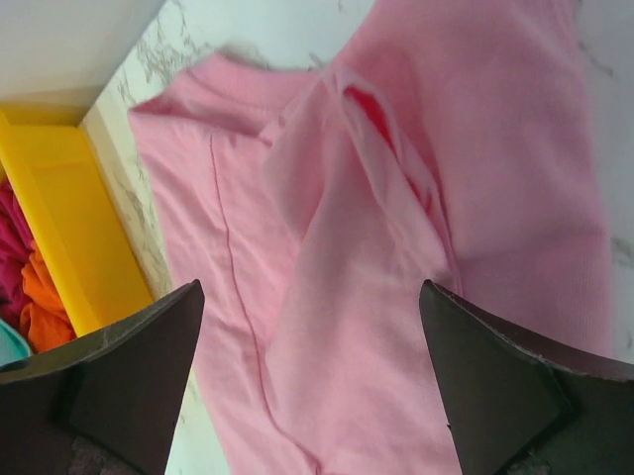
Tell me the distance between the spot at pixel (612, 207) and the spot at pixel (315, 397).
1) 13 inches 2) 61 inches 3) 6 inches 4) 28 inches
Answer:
3
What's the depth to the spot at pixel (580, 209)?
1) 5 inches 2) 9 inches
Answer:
1
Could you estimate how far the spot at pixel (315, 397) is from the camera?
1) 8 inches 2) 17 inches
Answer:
1
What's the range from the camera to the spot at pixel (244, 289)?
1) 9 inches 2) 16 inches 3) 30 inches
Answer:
1
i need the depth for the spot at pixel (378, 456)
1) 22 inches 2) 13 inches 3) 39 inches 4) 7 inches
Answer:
4
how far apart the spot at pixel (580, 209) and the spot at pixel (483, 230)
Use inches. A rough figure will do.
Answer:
1 inch.
